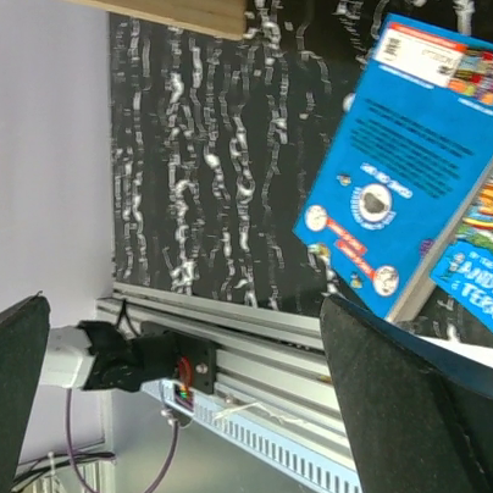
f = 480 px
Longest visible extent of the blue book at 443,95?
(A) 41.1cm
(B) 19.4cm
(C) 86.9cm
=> B
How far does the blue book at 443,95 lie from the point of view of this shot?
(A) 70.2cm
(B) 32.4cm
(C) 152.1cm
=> B
